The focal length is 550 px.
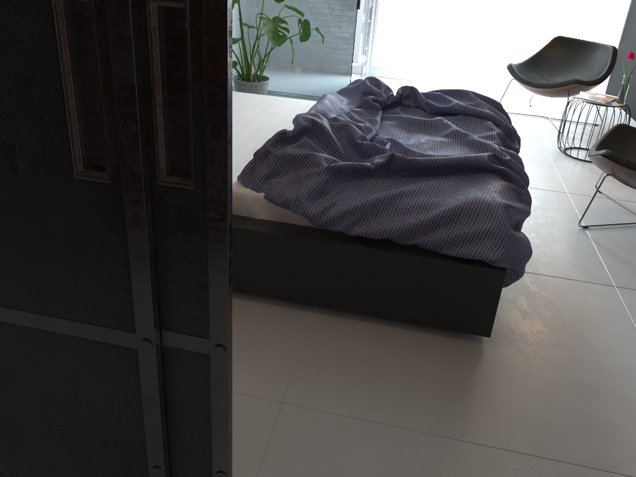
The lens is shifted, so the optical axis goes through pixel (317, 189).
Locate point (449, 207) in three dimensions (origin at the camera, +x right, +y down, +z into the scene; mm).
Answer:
(485, 67, 2024)

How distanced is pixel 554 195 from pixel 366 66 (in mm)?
3176

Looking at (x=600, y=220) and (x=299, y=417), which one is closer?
(x=299, y=417)

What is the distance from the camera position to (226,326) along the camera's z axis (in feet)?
3.09

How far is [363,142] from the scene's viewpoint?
241 centimetres

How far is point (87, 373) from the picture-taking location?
1.03m

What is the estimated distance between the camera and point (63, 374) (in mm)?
1045

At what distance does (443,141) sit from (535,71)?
3.04 metres

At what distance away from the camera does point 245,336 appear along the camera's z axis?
2052 mm

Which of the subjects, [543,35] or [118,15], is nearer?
[118,15]

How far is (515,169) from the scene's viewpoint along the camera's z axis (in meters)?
2.44

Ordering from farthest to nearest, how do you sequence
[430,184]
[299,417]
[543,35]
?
[543,35] > [430,184] > [299,417]

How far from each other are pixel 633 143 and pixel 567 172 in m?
0.57

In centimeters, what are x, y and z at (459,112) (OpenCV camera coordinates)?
(73, -40, 284)

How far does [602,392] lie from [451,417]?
1.90ft

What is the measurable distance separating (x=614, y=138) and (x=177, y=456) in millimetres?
3138

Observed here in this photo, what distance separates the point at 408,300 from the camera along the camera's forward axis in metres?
2.09

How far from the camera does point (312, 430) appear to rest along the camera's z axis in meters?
1.68

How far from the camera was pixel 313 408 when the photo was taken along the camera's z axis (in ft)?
5.76

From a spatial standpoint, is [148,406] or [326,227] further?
[326,227]

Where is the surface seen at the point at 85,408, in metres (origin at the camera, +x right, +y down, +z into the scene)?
(-0.45, 0.43, 1.07)

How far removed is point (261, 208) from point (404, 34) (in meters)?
4.36

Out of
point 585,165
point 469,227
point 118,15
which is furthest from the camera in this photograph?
point 585,165
